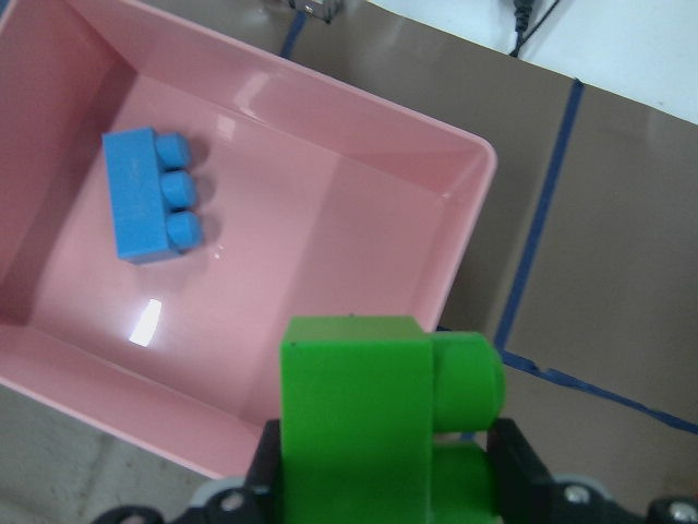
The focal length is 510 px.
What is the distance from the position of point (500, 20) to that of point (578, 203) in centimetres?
21.8

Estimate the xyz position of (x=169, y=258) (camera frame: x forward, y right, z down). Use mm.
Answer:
(396, -142, -3)

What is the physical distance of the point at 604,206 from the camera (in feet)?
1.342

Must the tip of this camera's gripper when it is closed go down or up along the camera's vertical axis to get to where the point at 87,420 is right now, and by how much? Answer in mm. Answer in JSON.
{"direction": "down", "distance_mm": 33}

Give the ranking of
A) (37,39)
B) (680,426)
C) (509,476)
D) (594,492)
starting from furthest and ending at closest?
(680,426)
(37,39)
(509,476)
(594,492)

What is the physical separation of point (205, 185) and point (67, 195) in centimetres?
11.2

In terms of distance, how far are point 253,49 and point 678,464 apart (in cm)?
42.7

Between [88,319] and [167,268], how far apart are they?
0.072m

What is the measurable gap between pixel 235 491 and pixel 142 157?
32.3 cm

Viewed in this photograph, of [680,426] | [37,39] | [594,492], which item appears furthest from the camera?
[680,426]

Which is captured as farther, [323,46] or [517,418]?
[323,46]

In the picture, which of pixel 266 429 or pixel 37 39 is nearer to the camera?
pixel 266 429

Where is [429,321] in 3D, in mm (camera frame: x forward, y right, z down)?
(301, 46, 35)

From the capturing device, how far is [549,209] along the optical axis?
40.9 centimetres

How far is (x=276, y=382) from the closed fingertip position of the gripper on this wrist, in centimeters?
24.1

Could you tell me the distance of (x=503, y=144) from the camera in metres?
0.416

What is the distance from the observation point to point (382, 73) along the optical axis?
425 mm

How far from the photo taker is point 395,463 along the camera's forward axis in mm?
126

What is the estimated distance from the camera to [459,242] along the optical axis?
301mm

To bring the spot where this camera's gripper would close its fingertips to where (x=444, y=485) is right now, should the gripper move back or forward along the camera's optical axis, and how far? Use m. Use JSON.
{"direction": "back", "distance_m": 0.025}

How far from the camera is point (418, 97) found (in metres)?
0.422

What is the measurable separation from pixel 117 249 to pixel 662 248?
0.420 m

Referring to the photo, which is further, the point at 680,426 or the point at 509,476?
the point at 680,426

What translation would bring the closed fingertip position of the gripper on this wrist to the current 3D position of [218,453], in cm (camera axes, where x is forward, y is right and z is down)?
(15.0, -9.3, 5.9)

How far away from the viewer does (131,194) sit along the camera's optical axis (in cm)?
37.4

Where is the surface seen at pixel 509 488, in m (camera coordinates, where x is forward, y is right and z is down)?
(0.130, 0.041, 0.058)

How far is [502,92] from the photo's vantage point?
42.2 cm
